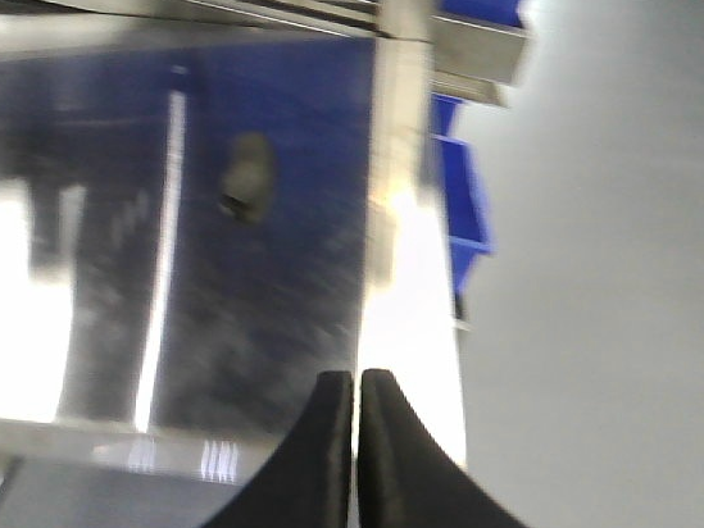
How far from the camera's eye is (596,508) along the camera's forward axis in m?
1.168

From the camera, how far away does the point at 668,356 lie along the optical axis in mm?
1439

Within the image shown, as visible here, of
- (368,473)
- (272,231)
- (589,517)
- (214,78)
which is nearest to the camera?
(368,473)

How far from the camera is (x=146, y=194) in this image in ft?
1.600

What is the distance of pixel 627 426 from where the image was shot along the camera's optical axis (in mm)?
1289

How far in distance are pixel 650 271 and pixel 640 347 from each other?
0.289 meters

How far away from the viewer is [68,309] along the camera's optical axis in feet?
1.267

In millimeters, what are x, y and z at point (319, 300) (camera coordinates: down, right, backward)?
(21, -18, -363)

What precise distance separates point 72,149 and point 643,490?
1152 millimetres

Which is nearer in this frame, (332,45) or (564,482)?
(332,45)

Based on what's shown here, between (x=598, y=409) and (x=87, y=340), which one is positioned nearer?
(x=87, y=340)

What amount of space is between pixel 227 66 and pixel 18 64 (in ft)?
0.663

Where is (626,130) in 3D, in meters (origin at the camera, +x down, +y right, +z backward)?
(-0.465, 0.949, -2.201)

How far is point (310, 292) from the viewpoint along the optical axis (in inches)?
14.41

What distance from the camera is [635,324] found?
1500 mm

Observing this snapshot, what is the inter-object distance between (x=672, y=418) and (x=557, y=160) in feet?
3.065

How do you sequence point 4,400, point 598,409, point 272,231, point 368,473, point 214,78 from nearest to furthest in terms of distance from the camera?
1. point 368,473
2. point 4,400
3. point 272,231
4. point 214,78
5. point 598,409

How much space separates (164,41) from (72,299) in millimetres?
401

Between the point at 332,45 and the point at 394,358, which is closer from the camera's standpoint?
the point at 394,358

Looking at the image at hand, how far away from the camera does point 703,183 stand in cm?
200.6

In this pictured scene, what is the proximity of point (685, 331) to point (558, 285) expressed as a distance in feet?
0.987

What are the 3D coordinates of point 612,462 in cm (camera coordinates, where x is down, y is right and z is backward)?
(38.3, 50.2, -123.4)

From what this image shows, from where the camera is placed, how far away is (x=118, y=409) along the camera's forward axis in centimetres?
34.7
